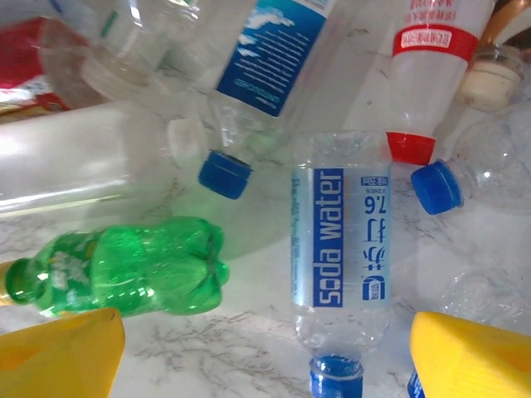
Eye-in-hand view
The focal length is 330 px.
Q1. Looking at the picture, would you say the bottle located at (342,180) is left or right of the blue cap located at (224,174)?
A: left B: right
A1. B

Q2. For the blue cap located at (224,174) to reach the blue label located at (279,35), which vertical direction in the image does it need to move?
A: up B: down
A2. A

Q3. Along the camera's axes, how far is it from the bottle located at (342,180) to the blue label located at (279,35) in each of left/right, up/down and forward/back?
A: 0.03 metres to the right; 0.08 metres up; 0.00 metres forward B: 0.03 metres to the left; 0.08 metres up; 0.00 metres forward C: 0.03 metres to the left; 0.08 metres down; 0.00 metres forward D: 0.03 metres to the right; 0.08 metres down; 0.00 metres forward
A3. B

